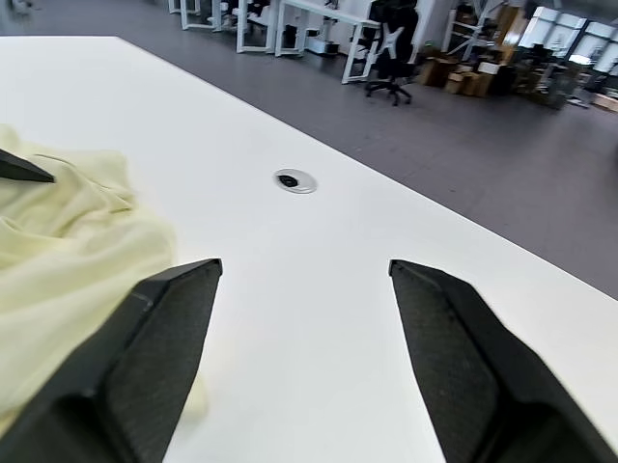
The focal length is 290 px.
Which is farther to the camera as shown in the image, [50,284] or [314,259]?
[314,259]

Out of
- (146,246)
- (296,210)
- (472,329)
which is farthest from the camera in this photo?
(296,210)

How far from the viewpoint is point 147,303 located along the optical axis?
66 mm

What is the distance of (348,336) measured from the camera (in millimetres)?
233

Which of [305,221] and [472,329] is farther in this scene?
[305,221]

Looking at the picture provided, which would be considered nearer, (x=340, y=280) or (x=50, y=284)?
(x=50, y=284)

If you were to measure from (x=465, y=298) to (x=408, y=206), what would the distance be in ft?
1.15

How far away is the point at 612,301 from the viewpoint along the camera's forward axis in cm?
33.6

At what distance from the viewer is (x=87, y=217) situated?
0.26 meters

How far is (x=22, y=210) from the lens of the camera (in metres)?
0.25

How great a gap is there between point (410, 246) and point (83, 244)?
1.019 ft

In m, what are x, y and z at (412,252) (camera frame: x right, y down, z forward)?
(0.116, 0.005, 0.327)

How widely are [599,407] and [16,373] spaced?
1.308 feet

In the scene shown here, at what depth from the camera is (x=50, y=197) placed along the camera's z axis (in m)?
0.26

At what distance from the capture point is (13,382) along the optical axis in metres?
0.15

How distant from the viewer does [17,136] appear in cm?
32.3

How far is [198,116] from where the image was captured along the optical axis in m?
0.47

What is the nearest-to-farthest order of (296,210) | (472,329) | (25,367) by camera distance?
(472,329), (25,367), (296,210)

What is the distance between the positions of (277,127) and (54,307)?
41.4 centimetres

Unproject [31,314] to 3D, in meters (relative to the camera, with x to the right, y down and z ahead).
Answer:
(-0.171, 0.041, 0.179)

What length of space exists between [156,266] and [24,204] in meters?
0.14

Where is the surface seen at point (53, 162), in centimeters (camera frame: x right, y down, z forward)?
(-25.2, -8.5, 28.8)

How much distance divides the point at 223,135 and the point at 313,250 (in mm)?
259
